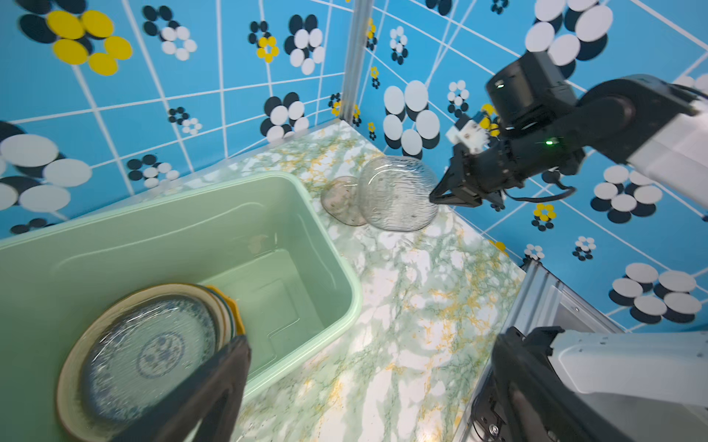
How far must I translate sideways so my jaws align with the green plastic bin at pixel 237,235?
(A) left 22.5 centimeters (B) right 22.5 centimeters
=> (A)
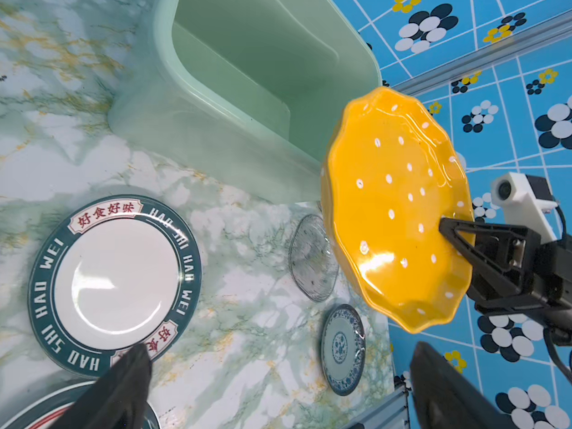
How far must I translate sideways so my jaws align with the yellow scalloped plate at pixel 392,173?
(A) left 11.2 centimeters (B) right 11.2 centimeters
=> (B)
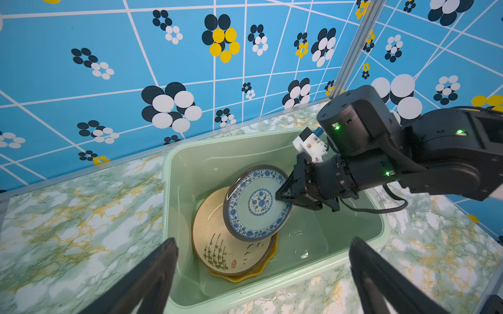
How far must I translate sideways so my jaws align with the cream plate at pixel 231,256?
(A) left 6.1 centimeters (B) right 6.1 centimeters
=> (A)
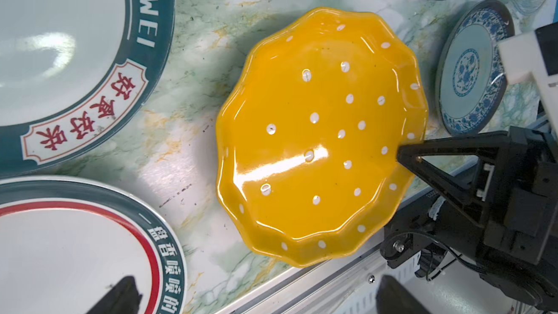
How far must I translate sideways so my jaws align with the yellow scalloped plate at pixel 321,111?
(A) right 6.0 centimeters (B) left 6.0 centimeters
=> (A)
